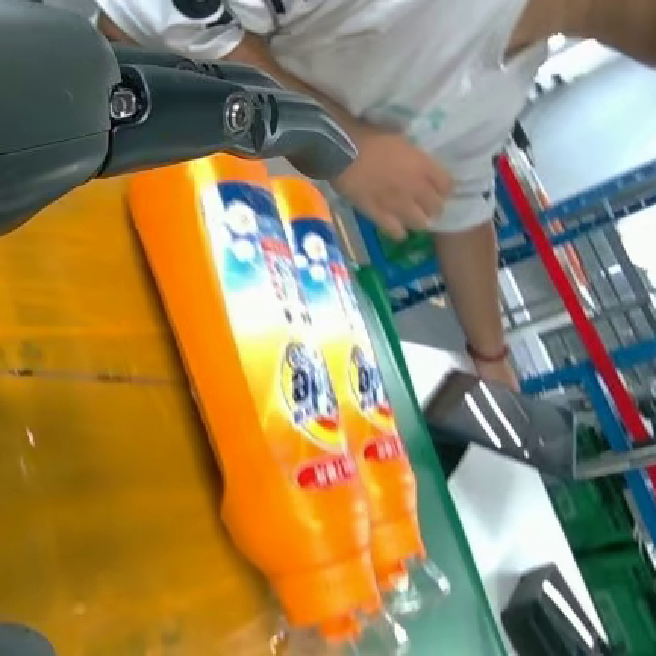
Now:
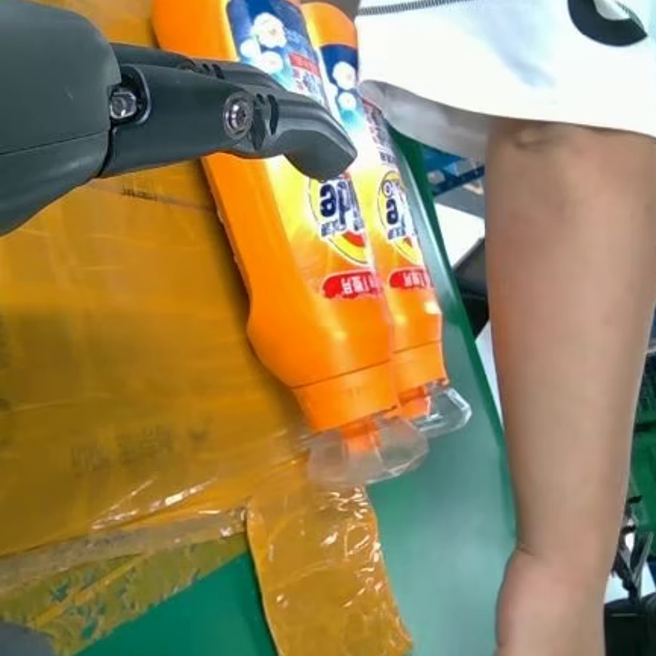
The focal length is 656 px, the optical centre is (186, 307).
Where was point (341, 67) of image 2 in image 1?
[311, 240]
